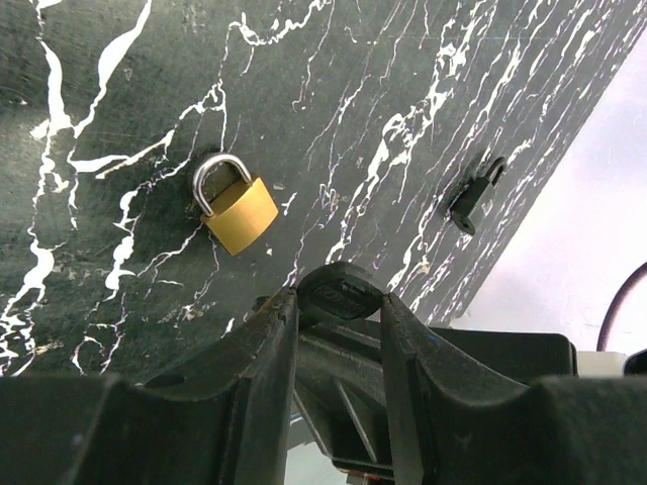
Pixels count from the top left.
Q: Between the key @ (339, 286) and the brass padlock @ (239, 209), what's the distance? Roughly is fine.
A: roughly 10 centimetres
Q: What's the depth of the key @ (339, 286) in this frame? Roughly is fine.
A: roughly 14 centimetres
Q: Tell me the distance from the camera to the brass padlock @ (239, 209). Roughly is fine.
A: roughly 23 centimetres
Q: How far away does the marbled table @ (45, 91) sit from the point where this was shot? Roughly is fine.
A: roughly 15 centimetres
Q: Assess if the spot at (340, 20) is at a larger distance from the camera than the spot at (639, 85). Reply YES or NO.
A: NO
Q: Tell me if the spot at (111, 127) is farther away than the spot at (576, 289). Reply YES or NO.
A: NO
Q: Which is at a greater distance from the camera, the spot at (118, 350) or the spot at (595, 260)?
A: the spot at (595, 260)
